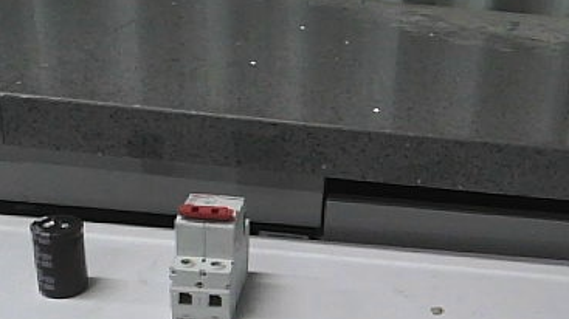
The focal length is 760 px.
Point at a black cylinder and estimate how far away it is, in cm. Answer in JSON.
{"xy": [58, 236], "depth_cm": 46.4}
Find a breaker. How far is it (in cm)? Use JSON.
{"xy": [210, 225], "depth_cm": 45.3}
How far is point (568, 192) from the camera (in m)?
0.55
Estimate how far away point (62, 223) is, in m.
0.47
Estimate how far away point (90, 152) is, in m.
0.55
